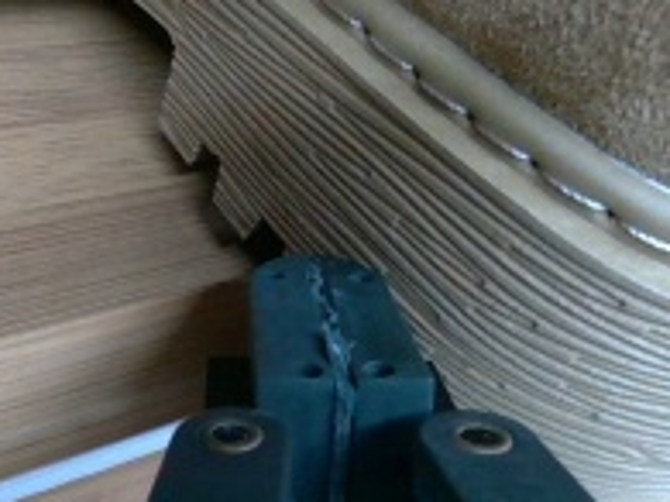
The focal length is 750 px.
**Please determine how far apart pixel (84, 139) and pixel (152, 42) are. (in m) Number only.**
0.035

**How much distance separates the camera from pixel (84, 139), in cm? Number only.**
13.2

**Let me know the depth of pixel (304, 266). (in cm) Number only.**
9.7

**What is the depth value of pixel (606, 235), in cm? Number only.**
9.3

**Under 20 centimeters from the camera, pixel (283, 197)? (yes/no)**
yes

